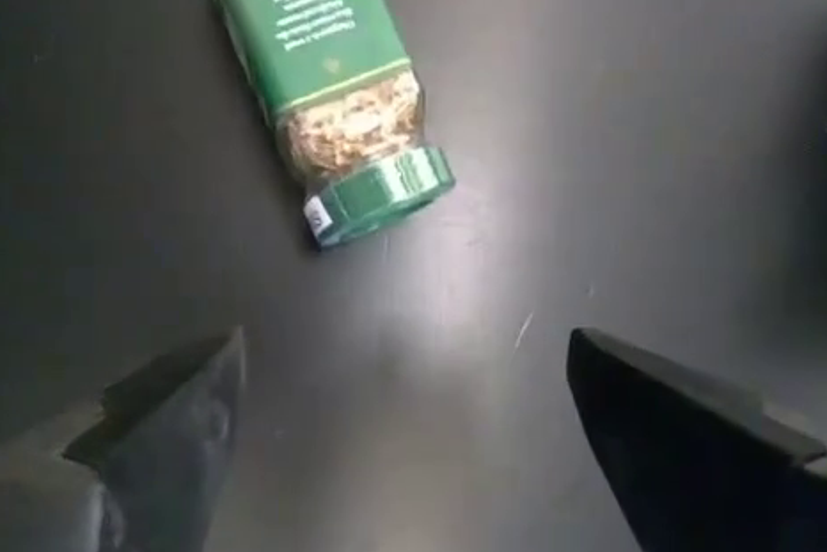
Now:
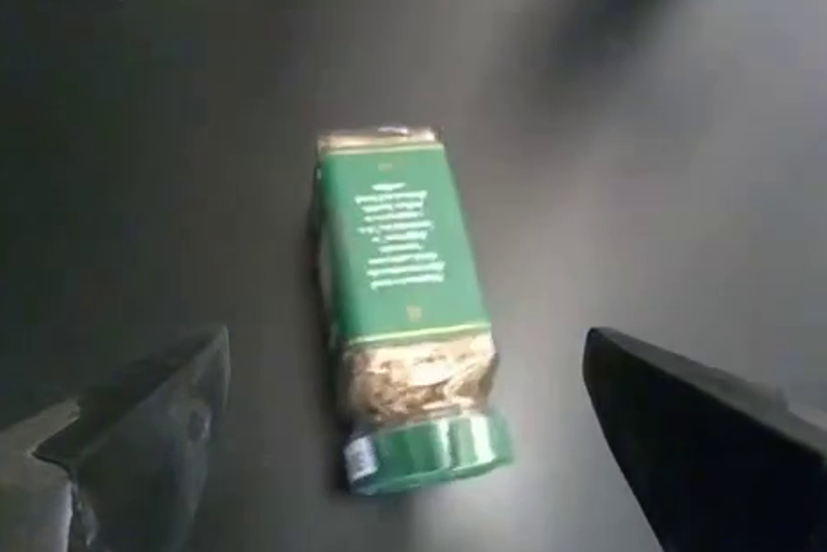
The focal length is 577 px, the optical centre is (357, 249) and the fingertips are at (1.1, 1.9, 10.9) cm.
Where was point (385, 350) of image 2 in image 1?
[315, 110]
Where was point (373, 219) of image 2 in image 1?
out of view
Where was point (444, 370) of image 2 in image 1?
[375, 115]
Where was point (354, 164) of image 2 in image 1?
out of view
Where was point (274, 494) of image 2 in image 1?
[252, 264]
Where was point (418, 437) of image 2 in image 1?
[366, 182]
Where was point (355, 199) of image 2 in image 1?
out of view
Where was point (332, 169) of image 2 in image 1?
out of view
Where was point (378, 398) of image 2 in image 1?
[320, 156]
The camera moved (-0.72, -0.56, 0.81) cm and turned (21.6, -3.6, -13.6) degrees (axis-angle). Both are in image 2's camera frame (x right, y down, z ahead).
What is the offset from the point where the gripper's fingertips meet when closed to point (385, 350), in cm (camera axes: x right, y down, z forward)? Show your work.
Same point in image 1: (315, 110)
Lens distortion: small
Without the rotation = (315, 110) rotated by (-21.6, 3.6, 13.6) degrees = (359, 327)
Disparity in x = 359 - 385 = -26 px
Pixels from centre = 359 - 357 = 2 px
Depth = (focal length * move right - pixels from centre * move ahead) / disparity = (577 * (-0.72) - 2 * 0.81) / (-26) = (-415.44 - 1.62) / (-26) = -417.06 / (-26) = 16.0 cm
Right of the camera = (x - centre x) * depth / focal length = (385 - 357) * 16.0 / 577 = 0.8 cm
Down from the camera = (y - centre y) * depth / focal length = (350 - 249) * 16.0 / 577 = 2.8 cm
From the fingertips = (right, down, depth) - fingertips = (0.8, 2.8, 16.0) - (1.1, 1.9, 10.9) = (-0.3, 0.9, 5.1) cm
Between the fingers? no
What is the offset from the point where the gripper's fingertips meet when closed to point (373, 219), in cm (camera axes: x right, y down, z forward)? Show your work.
Same point in image 1: out of view, so can't triangulate
Depth ~ 16.8 cm
Right of the camera = (x - centre x) * depth / focal length = (373 - 357) * 16.8 / 577 = 0.5 cm
Down from the camera = (y - centre y) * depth / focal length = (219 - 249) * 16.8 / 577 = -0.9 cm
From the fingertips = (right, down, depth) - fingertips = (0.5, -0.9, 16.8) - (1.1, 1.9, 10.9) = (-0.6, -2.8, 5.9) cm
Between the fingers? no
